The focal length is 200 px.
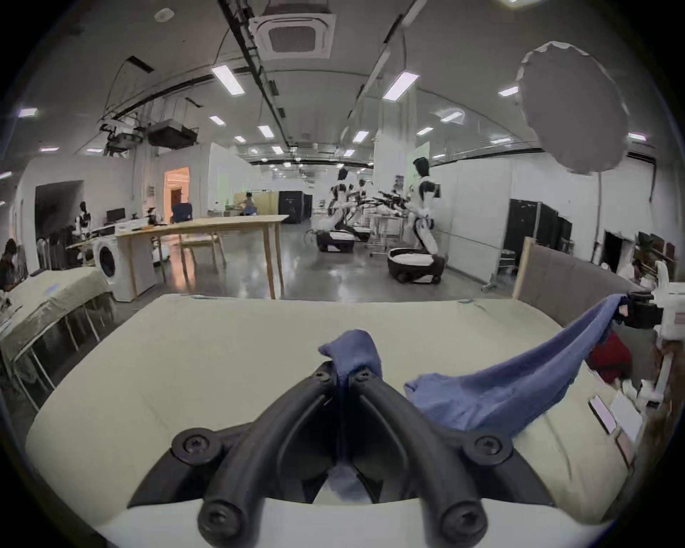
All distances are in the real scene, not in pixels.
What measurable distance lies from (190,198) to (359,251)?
574.7cm

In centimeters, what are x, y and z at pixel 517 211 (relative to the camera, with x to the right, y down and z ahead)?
(349.5, -128.1, 294.8)

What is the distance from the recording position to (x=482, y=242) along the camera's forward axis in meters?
2.38

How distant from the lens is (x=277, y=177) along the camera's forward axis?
7.25 meters

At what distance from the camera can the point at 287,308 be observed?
0.79 meters

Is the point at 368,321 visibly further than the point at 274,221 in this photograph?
No

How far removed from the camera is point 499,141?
5.33m

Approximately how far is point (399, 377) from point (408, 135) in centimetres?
628.6

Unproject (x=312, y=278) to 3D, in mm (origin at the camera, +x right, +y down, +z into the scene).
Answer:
(-374, 40, 2474)

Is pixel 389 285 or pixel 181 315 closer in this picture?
pixel 181 315

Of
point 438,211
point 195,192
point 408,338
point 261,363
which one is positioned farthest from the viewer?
point 195,192

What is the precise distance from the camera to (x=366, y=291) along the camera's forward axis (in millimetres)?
2137

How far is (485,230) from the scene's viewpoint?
7.573 ft

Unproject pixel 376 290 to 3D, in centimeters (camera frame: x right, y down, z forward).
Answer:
(36.9, 17.0, 216.9)

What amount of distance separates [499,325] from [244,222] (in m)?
1.65

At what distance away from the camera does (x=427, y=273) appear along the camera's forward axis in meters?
2.28

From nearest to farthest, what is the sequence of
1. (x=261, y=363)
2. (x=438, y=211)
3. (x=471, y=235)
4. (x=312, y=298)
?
(x=261, y=363) < (x=312, y=298) < (x=471, y=235) < (x=438, y=211)

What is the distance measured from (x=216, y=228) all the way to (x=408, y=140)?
5.67 meters

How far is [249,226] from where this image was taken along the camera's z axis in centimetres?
138.7

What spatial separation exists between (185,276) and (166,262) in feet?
3.81

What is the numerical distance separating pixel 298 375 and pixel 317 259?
2867 millimetres

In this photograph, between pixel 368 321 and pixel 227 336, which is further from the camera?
pixel 368 321

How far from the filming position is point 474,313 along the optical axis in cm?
78.5
